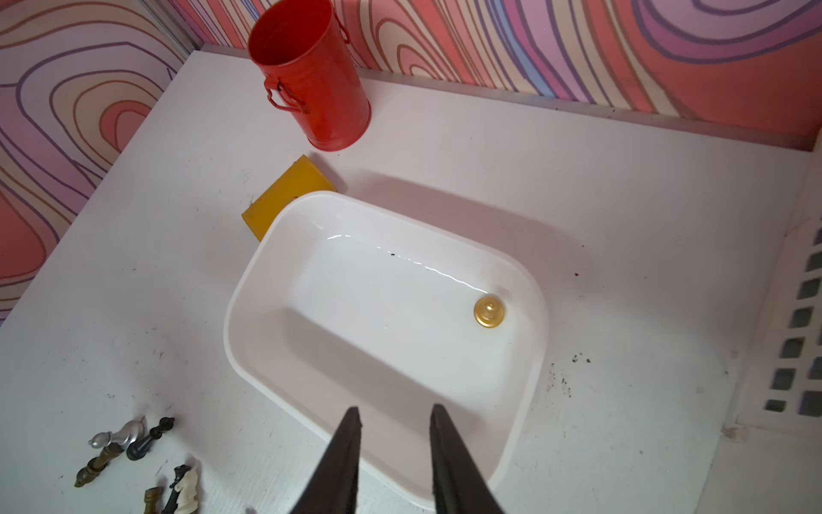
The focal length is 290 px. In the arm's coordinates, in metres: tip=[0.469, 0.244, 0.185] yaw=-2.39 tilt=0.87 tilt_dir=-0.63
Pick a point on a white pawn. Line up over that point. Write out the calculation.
White pawn: at (186, 486)
Going straight down, the gripper lands at: (441, 396)
Gap right in the picture ~ -0.244 m
Gap up in the picture ~ -0.076 m
Picture right, in the arm's axes = (cos(yaw), sin(yaw)) = (cos(-2.39), sin(-2.39)) = (-0.731, -0.683)
Picture up, in the arm's axes = (-sin(yaw), cos(yaw)) = (0.683, -0.731)
Move = gap right * picture right + gap up * picture up = -0.244 * (-0.731, -0.683) + (-0.076) * (0.683, -0.731) = (0.126, 0.222) m
Goal = tip + move = (0.469, 0.244) + (0.126, 0.222) = (0.595, 0.466) m
Distance to move = sqrt(0.126**2 + 0.222**2) = 0.255 m
Lined up to begin with (within 0.02 m)? 0.255 >= 0.02, so no
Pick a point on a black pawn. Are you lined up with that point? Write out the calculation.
Black pawn: at (138, 448)
Going straight down, the gripper lands at: (441, 396)
Gap right in the picture ~ -0.312 m
Gap up in the picture ~ -0.051 m
Picture right, in the arm's axes = (cos(yaw), sin(yaw)) = (cos(-2.39), sin(-2.39)) = (-0.731, -0.683)
Picture up, in the arm's axes = (-sin(yaw), cos(yaw)) = (0.683, -0.731)
Move = gap right * picture right + gap up * picture up = -0.312 * (-0.731, -0.683) + (-0.051) * (0.683, -0.731) = (0.193, 0.250) m
Goal = tip + move = (0.469, 0.244) + (0.193, 0.250) = (0.662, 0.494) m
Distance to move = sqrt(0.193**2 + 0.250**2) = 0.316 m
Lined up (within 0.02 m)? 0.316 >= 0.02, so no
